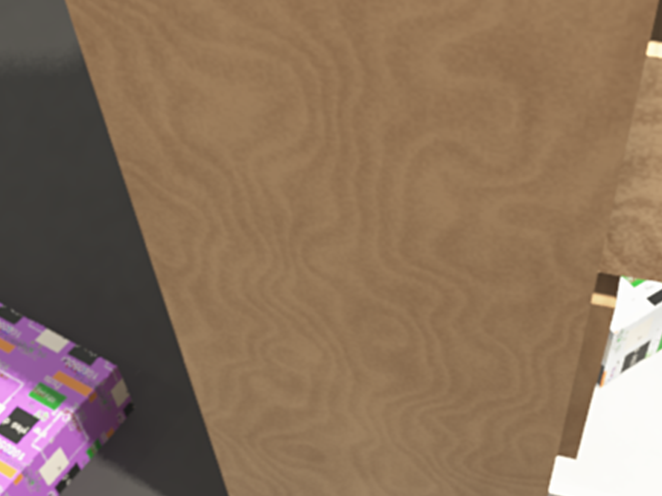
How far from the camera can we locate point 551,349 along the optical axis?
1.363 ft

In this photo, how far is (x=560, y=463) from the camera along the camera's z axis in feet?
2.266

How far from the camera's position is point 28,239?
0.906 m

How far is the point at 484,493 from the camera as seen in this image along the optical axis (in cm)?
52.9

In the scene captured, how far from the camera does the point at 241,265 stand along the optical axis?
0.439 meters

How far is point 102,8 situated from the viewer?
13.82 inches

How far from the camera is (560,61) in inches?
12.08

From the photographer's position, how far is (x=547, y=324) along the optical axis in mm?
404
